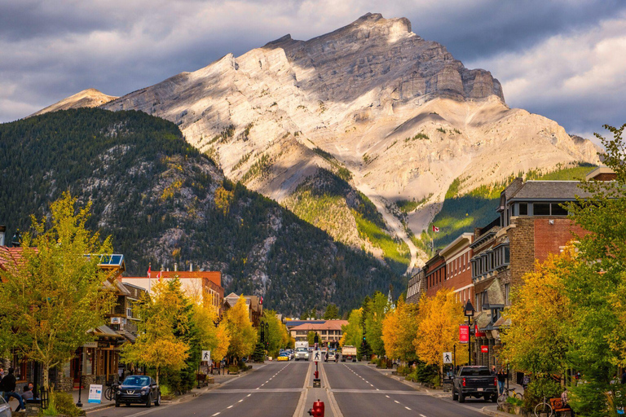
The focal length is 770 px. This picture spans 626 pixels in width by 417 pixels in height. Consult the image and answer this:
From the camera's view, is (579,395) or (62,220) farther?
(62,220)

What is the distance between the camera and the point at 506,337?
37.2 metres

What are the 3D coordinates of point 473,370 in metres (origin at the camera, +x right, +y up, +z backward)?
(10.27, -10.42, -49.12)

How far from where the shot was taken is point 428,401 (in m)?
48.1

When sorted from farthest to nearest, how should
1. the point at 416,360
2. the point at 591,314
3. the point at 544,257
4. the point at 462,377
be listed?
the point at 416,360 > the point at 544,257 > the point at 462,377 > the point at 591,314

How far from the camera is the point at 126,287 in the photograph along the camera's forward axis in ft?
258

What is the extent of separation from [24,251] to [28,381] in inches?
786

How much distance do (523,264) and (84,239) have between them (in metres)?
39.6

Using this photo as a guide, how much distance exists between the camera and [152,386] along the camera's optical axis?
44562 mm

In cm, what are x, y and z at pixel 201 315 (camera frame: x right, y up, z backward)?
(-1077, -1037, -7419)

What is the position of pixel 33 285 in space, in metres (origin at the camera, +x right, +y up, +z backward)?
(-12.55, -3.45, -34.34)

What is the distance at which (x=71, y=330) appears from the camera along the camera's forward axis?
1356 inches

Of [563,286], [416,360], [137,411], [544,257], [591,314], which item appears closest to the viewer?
[591,314]

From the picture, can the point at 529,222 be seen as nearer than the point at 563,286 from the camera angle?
No

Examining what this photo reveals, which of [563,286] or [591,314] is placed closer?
[591,314]

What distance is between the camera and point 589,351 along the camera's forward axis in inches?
1009

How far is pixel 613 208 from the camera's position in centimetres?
2641

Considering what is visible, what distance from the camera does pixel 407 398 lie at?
50.2 meters

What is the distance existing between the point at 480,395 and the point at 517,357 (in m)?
14.0

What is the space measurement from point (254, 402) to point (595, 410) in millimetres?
24100

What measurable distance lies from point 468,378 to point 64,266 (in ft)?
85.2

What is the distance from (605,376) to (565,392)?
602 cm

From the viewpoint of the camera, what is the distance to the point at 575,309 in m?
29.2
